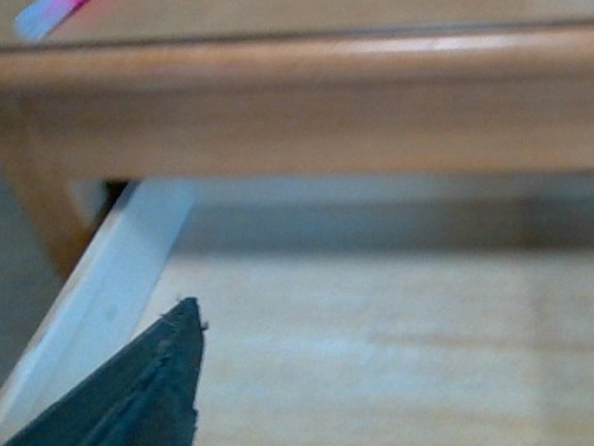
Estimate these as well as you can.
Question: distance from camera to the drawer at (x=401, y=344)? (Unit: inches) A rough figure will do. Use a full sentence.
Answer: From the viewpoint of this photo, the drawer at (x=401, y=344) is 17 inches away.

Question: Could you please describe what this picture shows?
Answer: A blurry close-up shows an open, seemingly empty wooden drawer beneath a wooden tabletop, with a dark gripper finger at the lower left and part of a pink object on top.

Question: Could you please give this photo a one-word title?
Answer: Drawer

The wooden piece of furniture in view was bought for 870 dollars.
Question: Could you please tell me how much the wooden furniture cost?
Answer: 870 dollars

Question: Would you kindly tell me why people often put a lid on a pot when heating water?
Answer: A lid traps heat, so the water boils sooner.

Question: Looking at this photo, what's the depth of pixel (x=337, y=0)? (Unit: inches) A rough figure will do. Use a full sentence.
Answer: The distance from the camera to pixel (x=337, y=0) is 14 inches.

